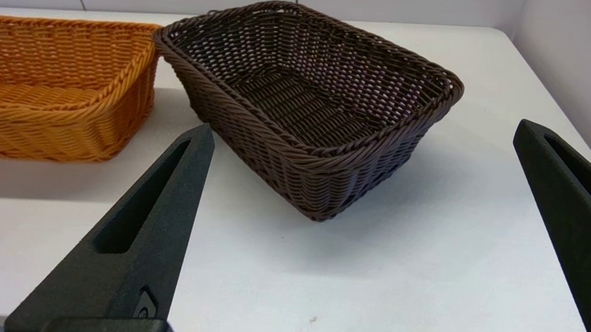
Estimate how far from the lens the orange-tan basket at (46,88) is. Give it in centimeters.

50.3

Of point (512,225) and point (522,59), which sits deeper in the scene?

point (522,59)

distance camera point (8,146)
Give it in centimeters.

38.2

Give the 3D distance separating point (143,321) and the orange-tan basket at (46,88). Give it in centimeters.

53.9

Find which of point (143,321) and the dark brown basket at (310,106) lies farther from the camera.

dark brown basket at (310,106)

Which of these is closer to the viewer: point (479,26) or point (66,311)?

point (66,311)

